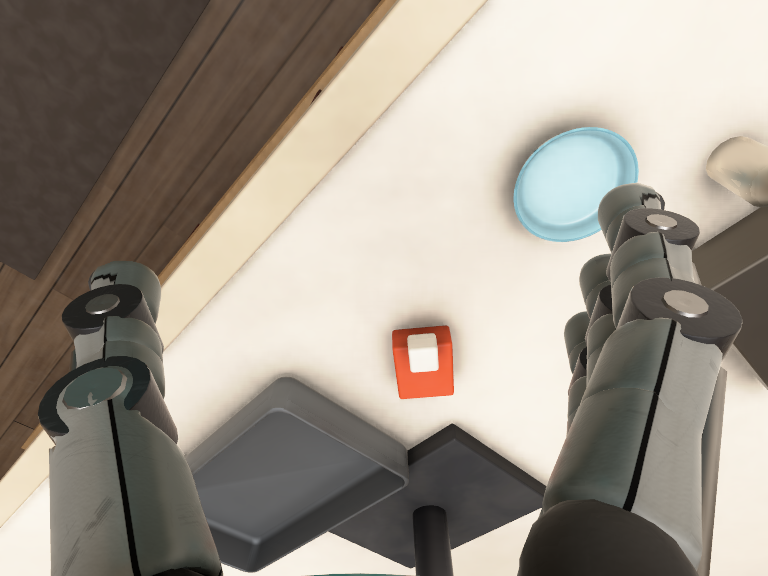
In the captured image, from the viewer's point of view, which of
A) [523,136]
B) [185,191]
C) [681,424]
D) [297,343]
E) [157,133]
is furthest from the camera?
[185,191]

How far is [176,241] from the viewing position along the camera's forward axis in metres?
1.337

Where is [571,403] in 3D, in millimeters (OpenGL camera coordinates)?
(45, -28, -108)

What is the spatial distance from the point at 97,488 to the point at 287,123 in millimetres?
677

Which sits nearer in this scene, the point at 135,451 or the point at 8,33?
the point at 135,451

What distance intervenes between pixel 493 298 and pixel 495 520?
0.222m

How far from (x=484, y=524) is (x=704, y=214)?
0.957ft

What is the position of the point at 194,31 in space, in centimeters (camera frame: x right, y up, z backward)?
(-42.7, 57.9, -102.5)

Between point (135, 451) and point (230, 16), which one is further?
point (230, 16)

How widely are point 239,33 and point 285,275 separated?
0.997m

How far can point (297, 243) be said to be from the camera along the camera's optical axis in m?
0.243

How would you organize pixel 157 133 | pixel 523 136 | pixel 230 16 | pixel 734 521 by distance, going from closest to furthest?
1. pixel 523 136
2. pixel 734 521
3. pixel 230 16
4. pixel 157 133

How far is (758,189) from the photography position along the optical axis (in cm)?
19.1

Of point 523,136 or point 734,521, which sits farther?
point 734,521

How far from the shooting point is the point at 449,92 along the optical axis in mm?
200

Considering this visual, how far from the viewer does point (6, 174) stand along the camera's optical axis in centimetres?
120.9

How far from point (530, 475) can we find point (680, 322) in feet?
1.127

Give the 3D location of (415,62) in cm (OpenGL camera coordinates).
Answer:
(1.3, 9.3, -18.8)

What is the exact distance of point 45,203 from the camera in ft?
4.125

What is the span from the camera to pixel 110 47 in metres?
1.036

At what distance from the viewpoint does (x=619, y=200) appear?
0.102 m

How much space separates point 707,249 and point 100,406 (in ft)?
0.901

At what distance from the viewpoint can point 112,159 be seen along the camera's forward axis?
1194mm
